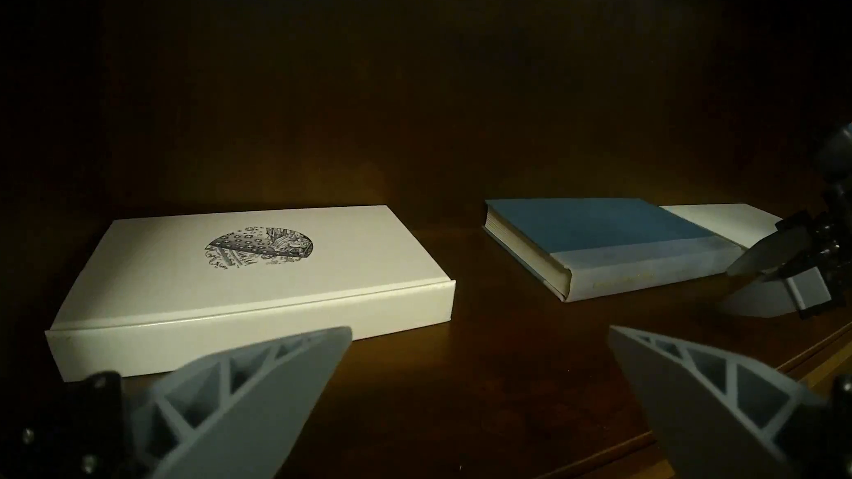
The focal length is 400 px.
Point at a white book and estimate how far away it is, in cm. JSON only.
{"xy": [175, 289], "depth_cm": 21.3}
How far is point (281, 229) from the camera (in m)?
0.307
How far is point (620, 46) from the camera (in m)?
0.438
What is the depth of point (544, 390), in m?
0.230
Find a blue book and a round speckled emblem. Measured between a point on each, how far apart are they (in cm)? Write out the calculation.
Blue book: at (590, 247), depth ≈ 35.6 cm
Round speckled emblem: at (255, 244), depth ≈ 28.0 cm
Offset in the image plane ≈ 26.5 cm
Depth offset = 35.6 − 28.0 = 7.6 cm
Distance = √(offset in the image plane² + depth offset²) = √(26.5² + 7.6²) = 27.6 cm
